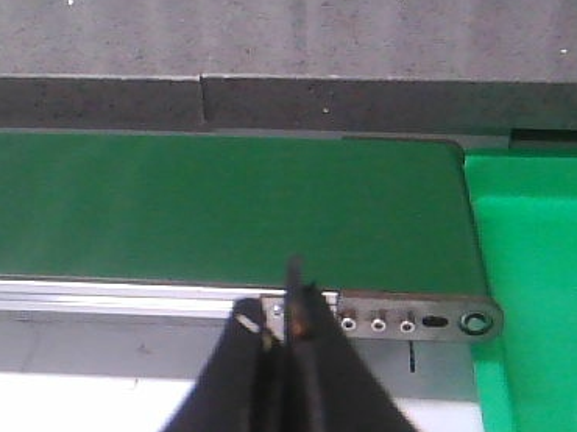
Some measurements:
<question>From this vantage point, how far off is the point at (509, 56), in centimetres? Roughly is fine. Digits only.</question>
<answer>56</answer>
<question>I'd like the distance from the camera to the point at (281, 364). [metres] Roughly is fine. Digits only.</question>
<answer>0.10</answer>
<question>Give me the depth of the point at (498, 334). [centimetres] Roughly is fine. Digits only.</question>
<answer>39</answer>
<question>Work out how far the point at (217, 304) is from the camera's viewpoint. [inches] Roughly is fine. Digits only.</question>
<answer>16</answer>
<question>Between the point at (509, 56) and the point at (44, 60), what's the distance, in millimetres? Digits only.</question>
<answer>348</answer>
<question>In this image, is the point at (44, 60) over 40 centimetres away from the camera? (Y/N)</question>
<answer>Y</answer>
